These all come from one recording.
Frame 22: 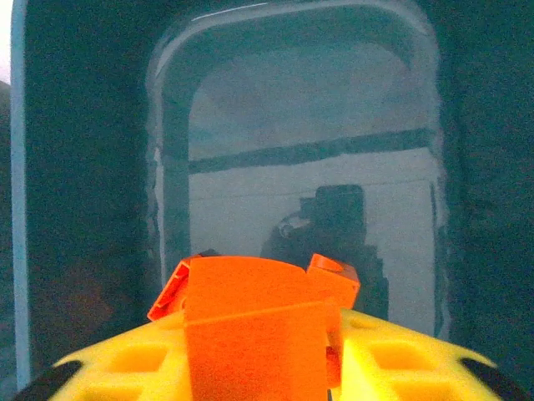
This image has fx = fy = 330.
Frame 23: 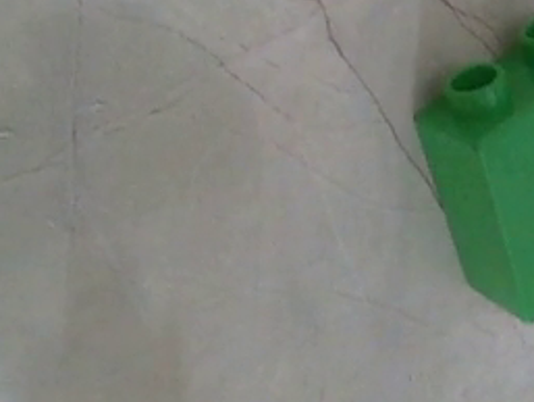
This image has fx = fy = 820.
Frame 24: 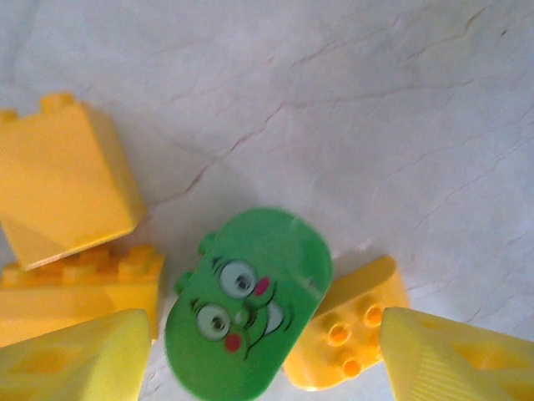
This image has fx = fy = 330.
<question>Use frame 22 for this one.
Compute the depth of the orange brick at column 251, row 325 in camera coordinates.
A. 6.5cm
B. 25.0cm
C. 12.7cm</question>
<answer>A</answer>
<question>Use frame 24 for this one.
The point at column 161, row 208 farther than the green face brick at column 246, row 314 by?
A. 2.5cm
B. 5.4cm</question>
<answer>A</answer>
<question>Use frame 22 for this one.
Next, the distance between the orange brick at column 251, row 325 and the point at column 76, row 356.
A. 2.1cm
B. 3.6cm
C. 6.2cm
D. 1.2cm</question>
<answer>B</answer>
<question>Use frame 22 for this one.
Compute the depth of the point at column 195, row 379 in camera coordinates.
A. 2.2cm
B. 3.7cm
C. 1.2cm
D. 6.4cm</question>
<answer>D</answer>
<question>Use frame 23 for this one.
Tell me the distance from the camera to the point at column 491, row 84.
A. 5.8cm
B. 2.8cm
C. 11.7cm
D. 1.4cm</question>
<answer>C</answer>
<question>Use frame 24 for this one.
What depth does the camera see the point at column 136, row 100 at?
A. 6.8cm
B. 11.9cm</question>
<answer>B</answer>
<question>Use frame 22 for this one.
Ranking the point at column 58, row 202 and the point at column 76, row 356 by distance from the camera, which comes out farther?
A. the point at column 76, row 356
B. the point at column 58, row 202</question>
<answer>B</answer>
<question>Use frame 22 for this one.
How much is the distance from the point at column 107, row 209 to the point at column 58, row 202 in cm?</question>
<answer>2.5cm</answer>
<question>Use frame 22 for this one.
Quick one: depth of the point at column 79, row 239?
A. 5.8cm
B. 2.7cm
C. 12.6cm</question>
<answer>C</answer>
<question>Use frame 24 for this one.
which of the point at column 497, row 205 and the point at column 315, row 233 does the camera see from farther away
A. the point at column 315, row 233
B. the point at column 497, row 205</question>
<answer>B</answer>
